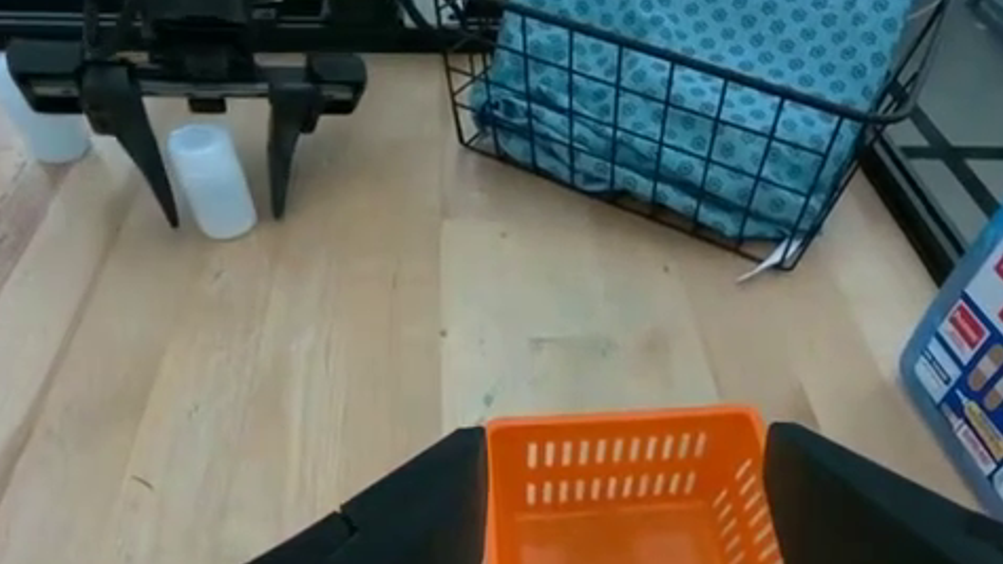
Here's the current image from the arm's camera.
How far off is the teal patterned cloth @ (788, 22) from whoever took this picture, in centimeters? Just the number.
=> 44
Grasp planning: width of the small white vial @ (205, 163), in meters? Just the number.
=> 0.03
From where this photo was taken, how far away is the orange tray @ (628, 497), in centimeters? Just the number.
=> 30
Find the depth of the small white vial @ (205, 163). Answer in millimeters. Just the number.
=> 372
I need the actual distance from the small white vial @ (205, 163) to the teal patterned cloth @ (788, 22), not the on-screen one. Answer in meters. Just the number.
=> 0.37
